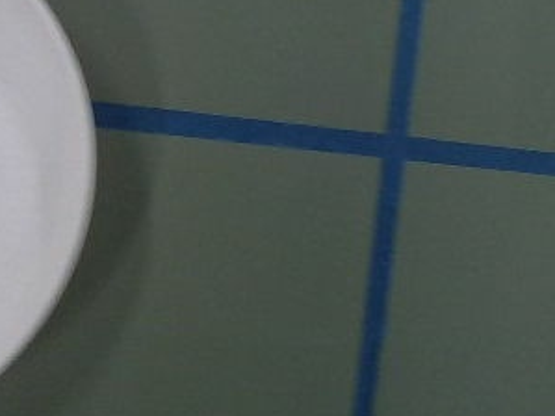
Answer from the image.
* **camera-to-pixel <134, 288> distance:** 335 millimeters
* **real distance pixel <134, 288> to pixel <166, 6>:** 110 millimeters
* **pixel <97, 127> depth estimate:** 330 millimeters
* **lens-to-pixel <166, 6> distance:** 334 millimeters
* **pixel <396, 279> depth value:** 358 millimeters
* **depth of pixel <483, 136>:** 364 millimeters
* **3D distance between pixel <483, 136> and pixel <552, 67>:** 45 millimeters
